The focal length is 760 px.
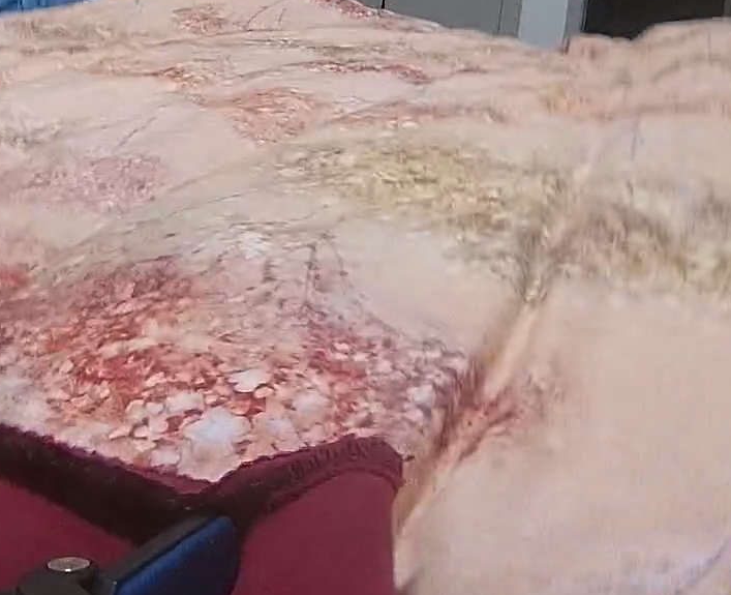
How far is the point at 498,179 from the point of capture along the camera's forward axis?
420 mm

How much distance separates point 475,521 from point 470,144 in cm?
34.4

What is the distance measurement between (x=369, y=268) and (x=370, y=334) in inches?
2.17

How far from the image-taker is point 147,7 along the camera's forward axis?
53.92 inches

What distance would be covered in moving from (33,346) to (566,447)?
173 mm

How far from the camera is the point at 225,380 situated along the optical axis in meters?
0.221

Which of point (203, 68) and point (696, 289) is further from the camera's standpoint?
point (203, 68)

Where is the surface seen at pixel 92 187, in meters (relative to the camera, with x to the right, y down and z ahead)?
(-0.149, -0.059, 0.400)

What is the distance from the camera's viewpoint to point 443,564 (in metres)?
0.159

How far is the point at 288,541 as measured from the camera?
13.2 centimetres

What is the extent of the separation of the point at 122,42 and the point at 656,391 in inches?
41.66

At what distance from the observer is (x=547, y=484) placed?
0.609 ft

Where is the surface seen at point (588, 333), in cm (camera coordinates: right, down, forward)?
(7.7, 1.2, 26.0)

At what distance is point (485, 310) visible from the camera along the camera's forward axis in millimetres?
272

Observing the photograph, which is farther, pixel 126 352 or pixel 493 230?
pixel 493 230

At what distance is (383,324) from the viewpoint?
0.257 meters

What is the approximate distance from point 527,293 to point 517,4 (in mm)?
2542

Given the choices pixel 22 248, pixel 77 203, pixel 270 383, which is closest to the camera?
pixel 270 383

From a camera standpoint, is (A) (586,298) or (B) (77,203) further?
(B) (77,203)

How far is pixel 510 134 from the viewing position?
512 mm

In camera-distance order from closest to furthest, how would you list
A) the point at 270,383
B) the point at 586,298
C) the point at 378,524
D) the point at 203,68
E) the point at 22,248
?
the point at 378,524 → the point at 270,383 → the point at 586,298 → the point at 22,248 → the point at 203,68

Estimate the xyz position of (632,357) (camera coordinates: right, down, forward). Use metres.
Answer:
(0.087, 0.019, 0.243)

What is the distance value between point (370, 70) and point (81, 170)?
1.609ft
